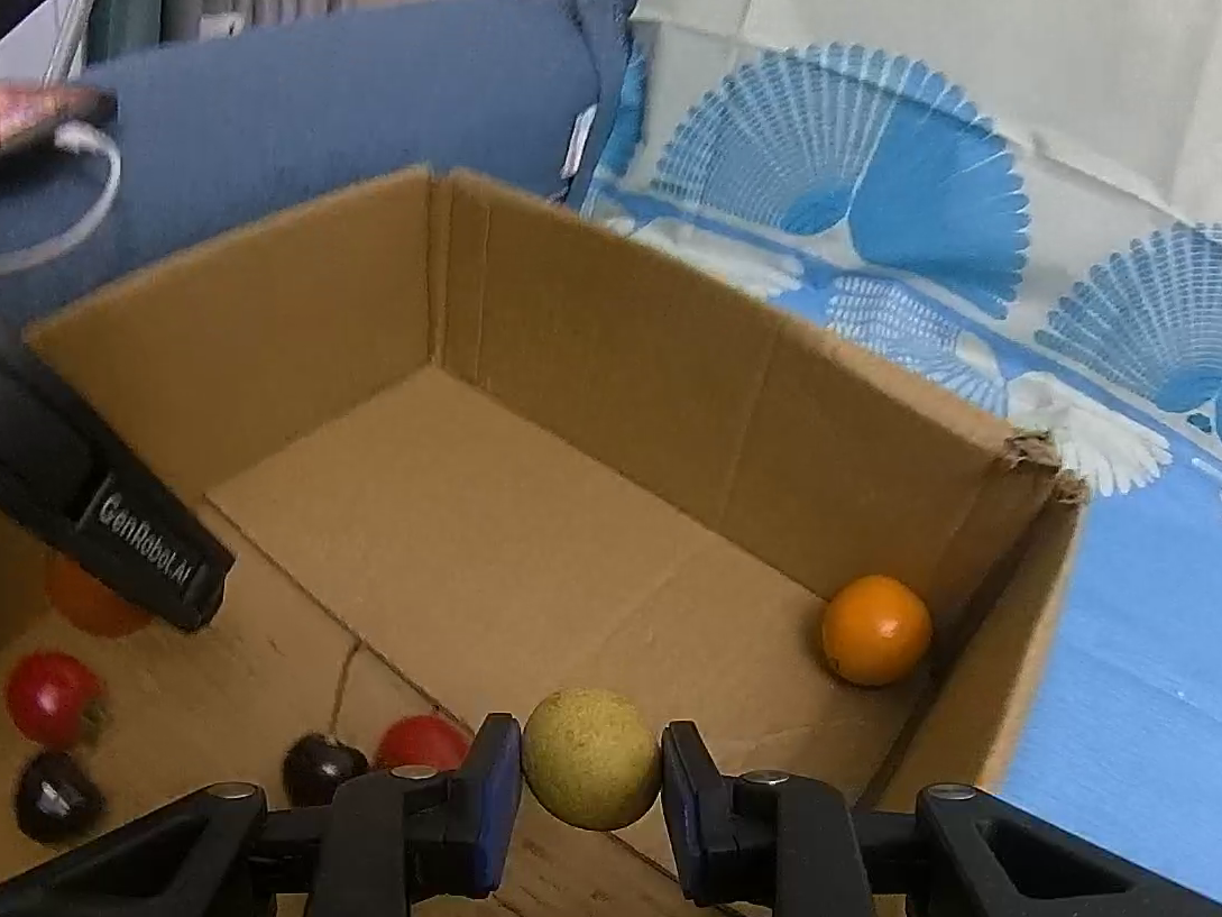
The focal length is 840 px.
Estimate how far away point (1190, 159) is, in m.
0.412
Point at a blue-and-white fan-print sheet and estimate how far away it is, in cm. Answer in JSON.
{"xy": [1161, 328], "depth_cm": 46.9}
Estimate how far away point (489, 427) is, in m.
0.365
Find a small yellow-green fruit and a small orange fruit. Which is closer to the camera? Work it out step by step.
Small yellow-green fruit: pixel (590, 757), depth ≈ 13.4 cm
Small orange fruit: pixel (876, 629), depth ≈ 27.2 cm
Depths: 13.4 < 27.2
Closer to the camera: small yellow-green fruit
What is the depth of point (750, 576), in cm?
32.3
